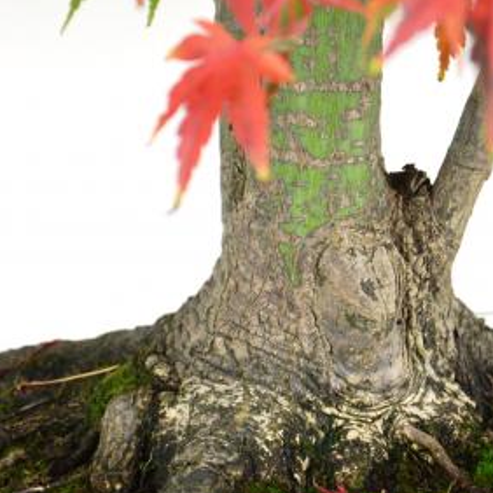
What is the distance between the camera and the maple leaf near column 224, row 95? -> 30.9 centimeters
